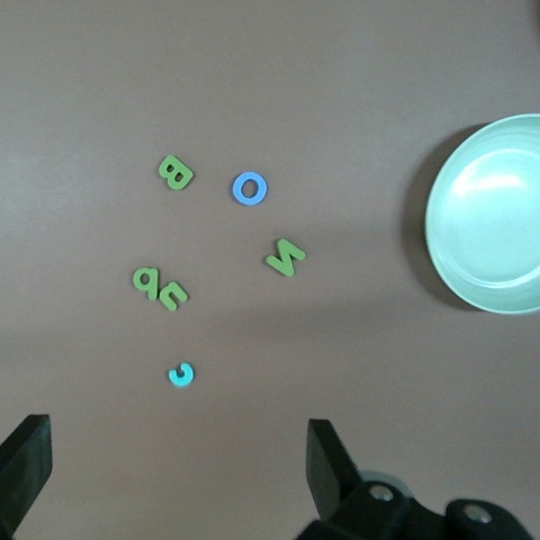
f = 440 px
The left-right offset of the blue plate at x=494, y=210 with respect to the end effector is 0.312 meters to the right.
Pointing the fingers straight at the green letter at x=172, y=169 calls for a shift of 0.025 meters to the left and 0.143 meters up.
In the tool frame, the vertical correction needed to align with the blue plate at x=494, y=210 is 0.104 meters up.
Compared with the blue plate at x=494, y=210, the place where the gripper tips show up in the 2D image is lower.
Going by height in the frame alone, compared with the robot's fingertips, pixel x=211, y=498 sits lower.
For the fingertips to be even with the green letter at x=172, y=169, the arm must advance 0.286 meters.
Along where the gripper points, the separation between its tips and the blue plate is 0.301 meters.
